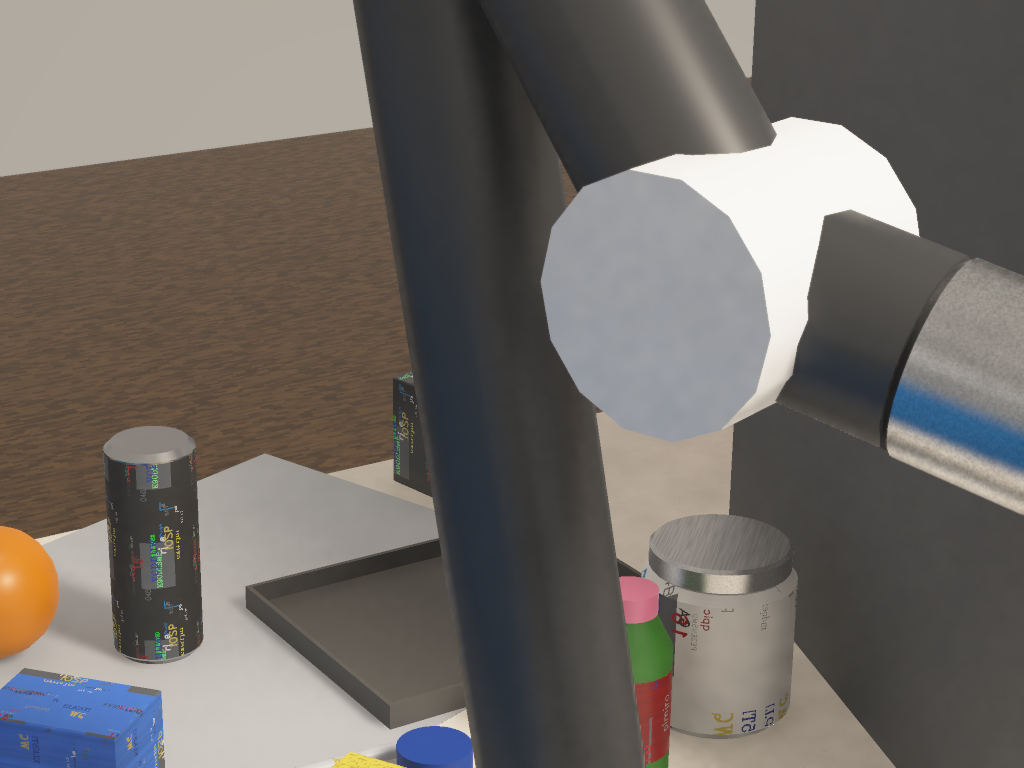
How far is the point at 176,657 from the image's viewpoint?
1276 mm

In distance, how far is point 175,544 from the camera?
1253mm

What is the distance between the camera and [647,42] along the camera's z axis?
69.2cm

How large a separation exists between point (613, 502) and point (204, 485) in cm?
29.1

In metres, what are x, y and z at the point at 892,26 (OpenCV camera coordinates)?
(0.196, -0.184, 1.111)

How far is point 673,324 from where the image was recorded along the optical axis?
2.197ft

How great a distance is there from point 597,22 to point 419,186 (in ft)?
0.378

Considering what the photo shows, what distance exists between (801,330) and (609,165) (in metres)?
0.085

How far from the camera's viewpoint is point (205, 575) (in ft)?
4.573

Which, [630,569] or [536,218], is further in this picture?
[630,569]

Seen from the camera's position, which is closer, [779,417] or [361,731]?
[361,731]

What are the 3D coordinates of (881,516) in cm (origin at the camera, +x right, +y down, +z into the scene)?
(20.1, 7.2, 117.1)

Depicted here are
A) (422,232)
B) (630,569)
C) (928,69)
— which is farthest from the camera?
(630,569)

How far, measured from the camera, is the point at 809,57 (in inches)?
48.23

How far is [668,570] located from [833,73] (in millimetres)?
289

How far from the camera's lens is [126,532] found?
1247 millimetres

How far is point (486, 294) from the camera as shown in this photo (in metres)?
0.785
